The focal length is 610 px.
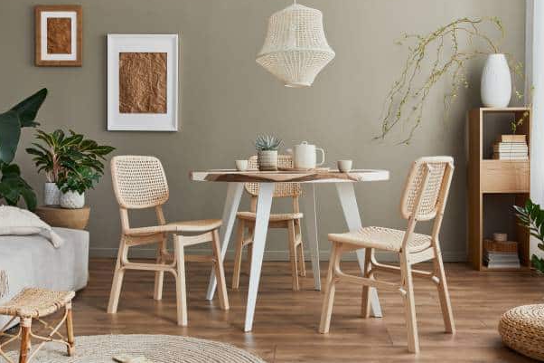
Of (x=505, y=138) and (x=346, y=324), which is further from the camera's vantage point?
(x=505, y=138)

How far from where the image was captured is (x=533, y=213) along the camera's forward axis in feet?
6.81

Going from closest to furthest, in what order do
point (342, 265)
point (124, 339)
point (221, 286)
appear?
1. point (124, 339)
2. point (221, 286)
3. point (342, 265)

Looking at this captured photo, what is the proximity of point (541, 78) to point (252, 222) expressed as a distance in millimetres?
2191

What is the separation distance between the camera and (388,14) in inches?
180

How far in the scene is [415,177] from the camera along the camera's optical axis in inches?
97.6

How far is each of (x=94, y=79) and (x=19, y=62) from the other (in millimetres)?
610

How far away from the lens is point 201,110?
467 centimetres

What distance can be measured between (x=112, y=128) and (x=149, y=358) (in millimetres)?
2657

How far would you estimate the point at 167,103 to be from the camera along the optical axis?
4646 millimetres

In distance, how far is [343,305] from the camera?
3245 mm

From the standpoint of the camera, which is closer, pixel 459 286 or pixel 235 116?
pixel 459 286

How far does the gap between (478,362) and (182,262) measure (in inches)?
55.1

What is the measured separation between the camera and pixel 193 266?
434 centimetres

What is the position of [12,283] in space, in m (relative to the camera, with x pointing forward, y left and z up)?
(2.69, 1.14, -0.45)

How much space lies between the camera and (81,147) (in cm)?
422

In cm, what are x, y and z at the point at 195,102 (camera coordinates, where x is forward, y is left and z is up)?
(466, 59, 60)

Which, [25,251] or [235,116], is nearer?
[25,251]

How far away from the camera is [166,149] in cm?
468

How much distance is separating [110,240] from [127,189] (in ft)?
5.37

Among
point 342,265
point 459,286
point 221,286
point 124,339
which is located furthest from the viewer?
point 342,265

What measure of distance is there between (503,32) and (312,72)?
203 centimetres

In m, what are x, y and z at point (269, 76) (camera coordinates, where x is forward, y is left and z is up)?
(4.63, 0.02, 0.80)
